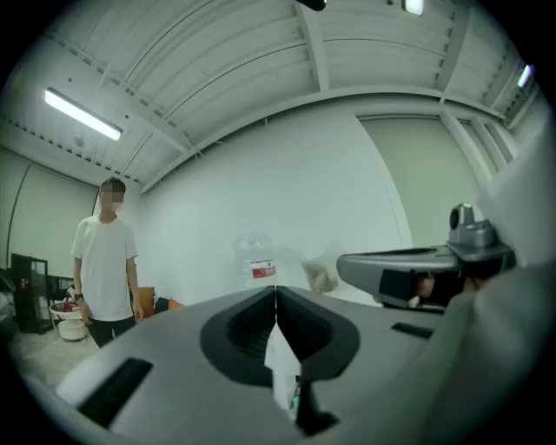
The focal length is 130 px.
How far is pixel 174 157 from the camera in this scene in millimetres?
1602

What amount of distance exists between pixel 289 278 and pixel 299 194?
2.208 feet

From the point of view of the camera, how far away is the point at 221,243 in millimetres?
1200

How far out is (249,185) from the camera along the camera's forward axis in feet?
4.048

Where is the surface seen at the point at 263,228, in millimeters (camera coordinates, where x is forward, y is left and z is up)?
(1091, 120, -50)

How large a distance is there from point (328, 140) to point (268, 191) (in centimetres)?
76.3

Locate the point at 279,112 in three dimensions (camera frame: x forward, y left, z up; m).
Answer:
(1.367, -0.017, 1.385)

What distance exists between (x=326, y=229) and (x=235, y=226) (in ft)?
2.593

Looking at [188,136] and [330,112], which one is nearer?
[330,112]

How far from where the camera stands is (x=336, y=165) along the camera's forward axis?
39.84 inches

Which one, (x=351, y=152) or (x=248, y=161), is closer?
(x=351, y=152)

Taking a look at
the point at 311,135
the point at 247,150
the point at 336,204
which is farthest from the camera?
the point at 247,150

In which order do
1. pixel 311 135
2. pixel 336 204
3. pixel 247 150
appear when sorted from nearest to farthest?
pixel 336 204
pixel 311 135
pixel 247 150

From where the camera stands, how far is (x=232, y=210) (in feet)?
4.055

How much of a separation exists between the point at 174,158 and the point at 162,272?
5.610 feet

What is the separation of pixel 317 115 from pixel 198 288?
7.551 ft

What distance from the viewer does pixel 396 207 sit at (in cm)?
79.6

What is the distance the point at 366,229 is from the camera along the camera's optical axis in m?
0.845

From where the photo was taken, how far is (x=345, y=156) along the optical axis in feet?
3.294

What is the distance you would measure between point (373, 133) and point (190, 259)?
2.492 metres

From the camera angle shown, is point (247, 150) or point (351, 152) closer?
point (351, 152)

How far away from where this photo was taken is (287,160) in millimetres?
1162

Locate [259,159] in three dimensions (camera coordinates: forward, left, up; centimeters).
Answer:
(127.0, 19.2, 65.0)
